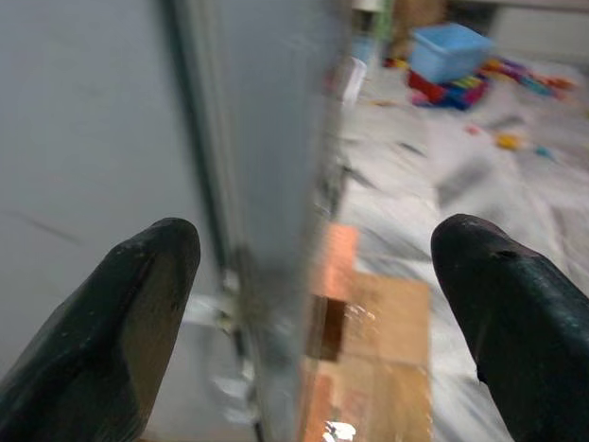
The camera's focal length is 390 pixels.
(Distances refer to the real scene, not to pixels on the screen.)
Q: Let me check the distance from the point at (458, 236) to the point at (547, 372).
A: 3.7 centimetres
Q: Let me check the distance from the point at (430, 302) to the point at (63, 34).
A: 98.1 centimetres
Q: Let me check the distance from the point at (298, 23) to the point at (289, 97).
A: 2.3 centimetres
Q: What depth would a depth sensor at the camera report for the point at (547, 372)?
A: 6.1 centimetres
